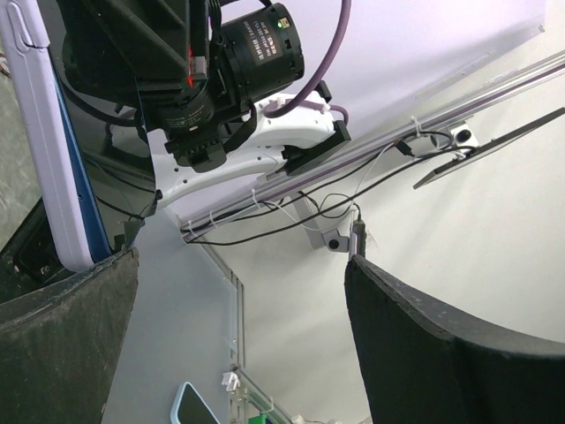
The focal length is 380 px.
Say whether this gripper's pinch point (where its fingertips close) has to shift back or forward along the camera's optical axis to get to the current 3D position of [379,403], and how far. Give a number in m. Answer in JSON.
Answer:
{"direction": "back", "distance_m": 0.039}

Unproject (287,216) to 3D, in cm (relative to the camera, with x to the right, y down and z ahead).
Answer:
(1.0, 1.2, 89.1)

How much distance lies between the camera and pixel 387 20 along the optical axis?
2.373 feet

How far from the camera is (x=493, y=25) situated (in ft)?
2.564

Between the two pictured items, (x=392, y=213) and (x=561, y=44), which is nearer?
(x=561, y=44)

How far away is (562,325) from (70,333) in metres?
2.083

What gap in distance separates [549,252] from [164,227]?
131.2cm

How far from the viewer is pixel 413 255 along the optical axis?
50.79 inches

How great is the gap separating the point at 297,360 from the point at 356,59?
4.190 ft

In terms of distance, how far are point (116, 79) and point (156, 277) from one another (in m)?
0.556

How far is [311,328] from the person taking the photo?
147.6 centimetres

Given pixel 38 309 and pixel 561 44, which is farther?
pixel 561 44

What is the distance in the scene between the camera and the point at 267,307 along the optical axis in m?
1.348

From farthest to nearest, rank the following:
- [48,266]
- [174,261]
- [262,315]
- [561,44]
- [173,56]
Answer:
[262,315]
[561,44]
[174,261]
[48,266]
[173,56]

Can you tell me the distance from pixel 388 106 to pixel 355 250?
0.346m

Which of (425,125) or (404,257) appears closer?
(425,125)

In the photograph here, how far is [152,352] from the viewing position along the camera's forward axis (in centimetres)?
57.5

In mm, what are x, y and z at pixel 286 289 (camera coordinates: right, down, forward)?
(12, 263, 1302)

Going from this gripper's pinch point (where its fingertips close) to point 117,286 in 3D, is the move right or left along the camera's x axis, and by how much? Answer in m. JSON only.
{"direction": "left", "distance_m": 0.039}

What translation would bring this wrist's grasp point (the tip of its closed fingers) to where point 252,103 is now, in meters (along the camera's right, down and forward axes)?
(-0.008, -0.104, 0.153)

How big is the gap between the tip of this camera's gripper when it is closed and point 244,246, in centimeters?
98.5

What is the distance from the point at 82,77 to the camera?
0.159 m

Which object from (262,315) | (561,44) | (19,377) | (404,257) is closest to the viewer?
(19,377)

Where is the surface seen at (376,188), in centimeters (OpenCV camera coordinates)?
(26.0, -6.5, 108.4)

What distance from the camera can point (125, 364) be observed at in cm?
51.0

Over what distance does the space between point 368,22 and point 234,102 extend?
21.11 inches

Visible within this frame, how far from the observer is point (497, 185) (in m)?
1.149
